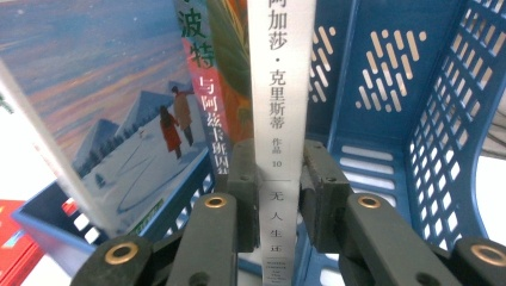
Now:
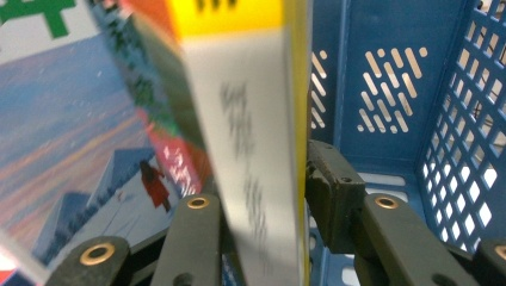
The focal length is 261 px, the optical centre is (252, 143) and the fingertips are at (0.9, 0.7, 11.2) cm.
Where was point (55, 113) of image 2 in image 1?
[98, 47]
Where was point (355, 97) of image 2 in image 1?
[356, 74]
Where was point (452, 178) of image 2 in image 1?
[437, 161]
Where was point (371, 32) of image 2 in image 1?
[378, 13]
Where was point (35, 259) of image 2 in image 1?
[73, 169]
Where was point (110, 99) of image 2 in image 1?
[142, 44]
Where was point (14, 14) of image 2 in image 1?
out of view
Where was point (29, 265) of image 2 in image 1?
[69, 173]
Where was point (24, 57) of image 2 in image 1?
out of view
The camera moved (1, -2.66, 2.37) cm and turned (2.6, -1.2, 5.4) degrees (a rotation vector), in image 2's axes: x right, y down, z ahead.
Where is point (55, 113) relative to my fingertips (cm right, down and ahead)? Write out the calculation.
Same point in image 1: (98, 47)
Lens distortion: small
Corrected for the turn = (98, 47) rotated by (-2.6, 1.2, -5.4) degrees = (100, 75)
Shift in x = 100 - 55 = 45 px
Pixels from centre = 100 - 252 = -152 px
Depth = (focal length · move right - pixels from centre · move ahead) / shift = (261 · 1 - (-152) · 2.37) / 45 = (261 - (-360.24)) / 45 = 621.24 / 45 = 13.8 cm
Right of the camera ≈ -10.6 cm
Down from the camera ≈ -1.6 cm
From the fingertips = (right, down, depth) - fingertips = (-10.6, -1.6, 13.8) - (0.9, 0.7, 11.2) = (-11.5, -2.3, 2.6) cm
Between the fingers? no
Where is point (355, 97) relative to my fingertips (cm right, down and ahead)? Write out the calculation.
Same point in image 1: (356, 74)
Lens distortion: small
Corrected for the turn = (356, 74) rotated by (-2.6, 1.2, -5.4) degrees = (355, 76)
Shift in y = 76 - 97 = -21 px
Pixels from centre = 76 - 143 = -67 px
Depth = (focal length · move down - pixels from centre · move ahead) / shift = (261 · (-2.66) - (-67) · 2.37) / (-21) = (-694.26 - (-158.79)) / (-21) = -535.47 / (-21) = 25.5 cm
Right of the camera = (x - centre x) · depth / focal length = (355 - 252) · 25.5 / 261 = 10.1 cm
Down from the camera = (y - centre y) · depth / focal length = (97 - 143) · 25.5 / 261 = -4.5 cm
From the fingertips = (right, down, depth) - fingertips = (10.1, -4.5, 25.5) - (0.9, 0.7, 11.2) = (9.2, -5.2, 14.3) cm
Between the fingers? no
